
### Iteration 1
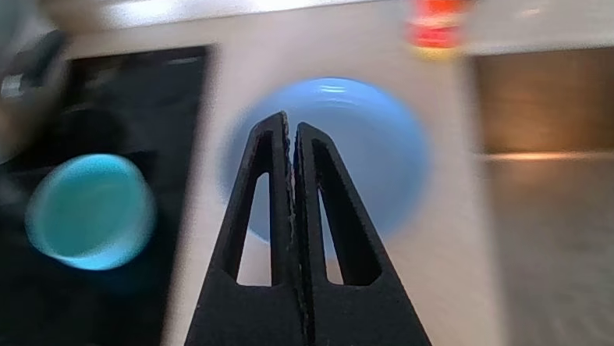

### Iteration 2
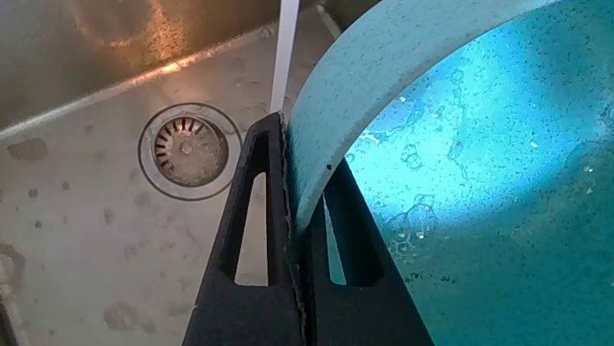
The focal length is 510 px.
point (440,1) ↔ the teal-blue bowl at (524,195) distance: 9 cm
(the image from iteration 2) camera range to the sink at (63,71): 47 cm
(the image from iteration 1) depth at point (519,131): 70 cm
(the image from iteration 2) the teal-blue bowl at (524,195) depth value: 18 cm
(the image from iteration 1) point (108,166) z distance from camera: 51 cm
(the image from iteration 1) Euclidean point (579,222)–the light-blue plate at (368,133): 35 cm
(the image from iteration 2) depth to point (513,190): 18 cm
